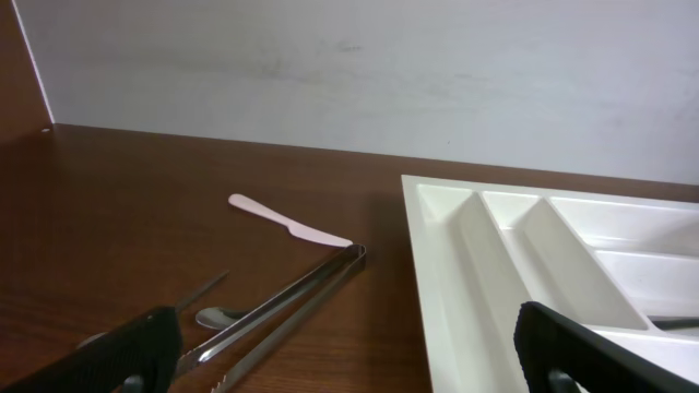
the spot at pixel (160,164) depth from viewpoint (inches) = 20.9
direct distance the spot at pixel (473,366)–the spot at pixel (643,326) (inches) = 5.1
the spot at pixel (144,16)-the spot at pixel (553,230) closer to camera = spot at pixel (553,230)
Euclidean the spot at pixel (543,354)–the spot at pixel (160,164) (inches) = 22.2
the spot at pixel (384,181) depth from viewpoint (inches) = 21.2
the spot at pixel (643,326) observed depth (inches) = 10.3
